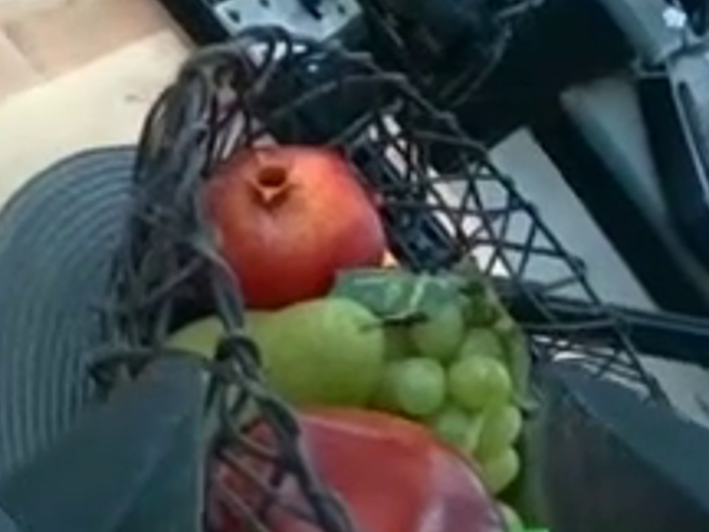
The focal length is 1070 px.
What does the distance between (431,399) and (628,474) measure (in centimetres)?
28.4

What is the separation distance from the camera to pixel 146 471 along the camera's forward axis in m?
0.08

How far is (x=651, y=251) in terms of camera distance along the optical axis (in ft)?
3.32

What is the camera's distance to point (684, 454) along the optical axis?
0.09 m

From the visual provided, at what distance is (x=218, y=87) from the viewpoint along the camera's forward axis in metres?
0.42

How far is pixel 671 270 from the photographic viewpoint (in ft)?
3.31

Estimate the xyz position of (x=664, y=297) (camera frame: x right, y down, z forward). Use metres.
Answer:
(0.287, 0.028, 1.016)

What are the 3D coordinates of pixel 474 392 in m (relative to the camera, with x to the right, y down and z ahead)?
(0.041, 0.043, 0.375)

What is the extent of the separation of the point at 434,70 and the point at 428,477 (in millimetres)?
301

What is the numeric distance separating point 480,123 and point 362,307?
68.2 cm

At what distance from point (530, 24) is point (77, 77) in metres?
0.55

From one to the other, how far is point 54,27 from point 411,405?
0.31m

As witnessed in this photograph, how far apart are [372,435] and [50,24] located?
1.042 feet

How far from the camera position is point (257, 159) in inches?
17.29

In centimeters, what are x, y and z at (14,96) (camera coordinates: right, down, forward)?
(-15.9, -7.9, 48.4)

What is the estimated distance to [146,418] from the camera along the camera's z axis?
89 mm

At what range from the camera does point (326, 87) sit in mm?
545

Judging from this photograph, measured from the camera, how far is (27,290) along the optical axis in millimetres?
426
